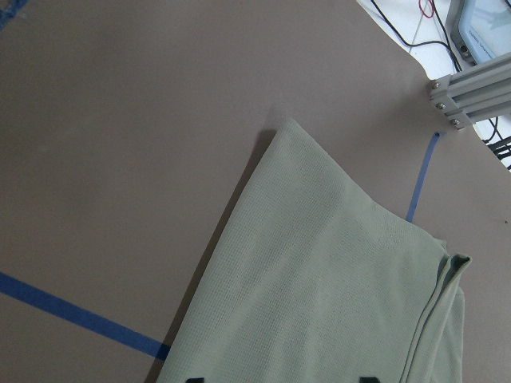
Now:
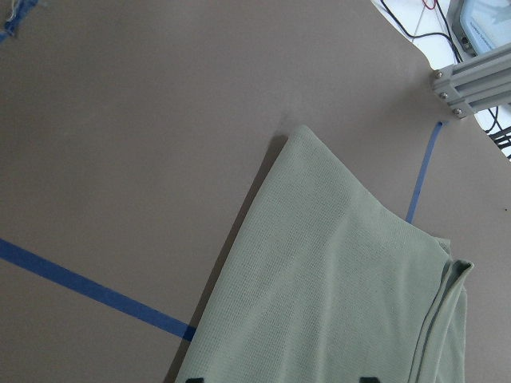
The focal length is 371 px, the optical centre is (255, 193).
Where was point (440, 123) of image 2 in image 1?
[437, 134]
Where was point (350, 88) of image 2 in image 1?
[344, 99]
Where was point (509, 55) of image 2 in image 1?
[506, 65]
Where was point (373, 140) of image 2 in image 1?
[367, 152]
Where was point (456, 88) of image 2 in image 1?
[453, 98]
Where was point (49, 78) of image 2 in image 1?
[27, 92]
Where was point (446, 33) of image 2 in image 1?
[445, 42]
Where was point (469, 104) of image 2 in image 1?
[467, 114]
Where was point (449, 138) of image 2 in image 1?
[447, 149]
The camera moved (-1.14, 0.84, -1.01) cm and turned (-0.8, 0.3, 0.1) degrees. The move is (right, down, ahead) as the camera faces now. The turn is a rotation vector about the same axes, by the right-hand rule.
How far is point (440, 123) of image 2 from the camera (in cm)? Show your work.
Match in image 1: (437, 134)
Lens distortion: small
Corrected for the turn = (437, 134) rotated by (0.8, -0.3, -0.1) degrees = (435, 129)
Shift in y = 129 - 123 = 6 px, too small to triangulate
Depth by eye ~ 47.3 cm
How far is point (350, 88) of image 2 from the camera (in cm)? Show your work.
Match in image 1: (344, 99)
Lens distortion: small
Corrected for the turn = (344, 99) rotated by (0.8, -0.3, -0.1) degrees = (342, 93)
Shift in x = 342 - 350 = -8 px, too small to triangulate
Depth by eye ~ 39.6 cm
